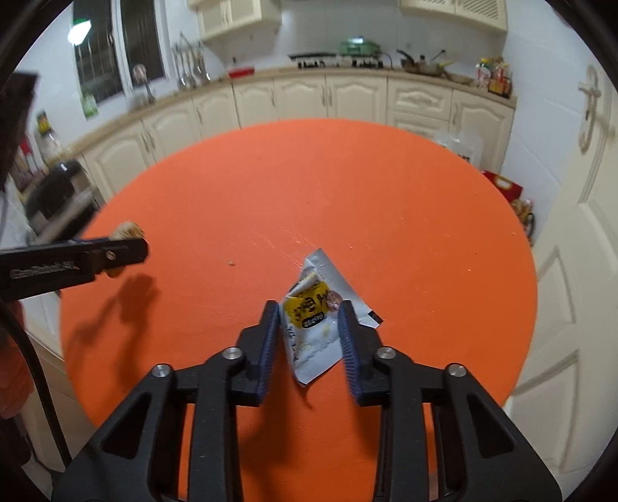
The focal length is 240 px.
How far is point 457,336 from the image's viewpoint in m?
0.12

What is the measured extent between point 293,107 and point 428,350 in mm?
1903

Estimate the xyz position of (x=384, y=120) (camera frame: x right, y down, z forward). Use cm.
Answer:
(53.4, -89.1, 136.9)

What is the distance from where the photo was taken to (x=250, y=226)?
0.698 ft

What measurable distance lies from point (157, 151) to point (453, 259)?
1756 mm

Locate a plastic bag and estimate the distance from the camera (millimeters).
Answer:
(459, 146), 1151 millimeters

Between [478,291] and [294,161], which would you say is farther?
[294,161]

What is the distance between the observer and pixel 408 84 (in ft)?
3.68

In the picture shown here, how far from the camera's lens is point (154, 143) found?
4.134 feet

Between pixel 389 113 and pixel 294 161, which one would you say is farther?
pixel 389 113

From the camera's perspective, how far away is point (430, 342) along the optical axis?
120 millimetres

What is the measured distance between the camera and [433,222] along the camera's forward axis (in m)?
0.20

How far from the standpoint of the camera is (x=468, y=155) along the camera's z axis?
1150mm

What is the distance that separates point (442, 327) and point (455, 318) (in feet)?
0.04

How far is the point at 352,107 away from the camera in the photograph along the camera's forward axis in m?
1.41

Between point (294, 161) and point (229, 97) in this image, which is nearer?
point (294, 161)

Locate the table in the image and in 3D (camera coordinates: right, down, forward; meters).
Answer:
(347, 192), at (0.044, -0.062, 0.240)

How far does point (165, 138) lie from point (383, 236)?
68.29 inches

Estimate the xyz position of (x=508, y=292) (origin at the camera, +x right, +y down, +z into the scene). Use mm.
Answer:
(156, 30, 133)
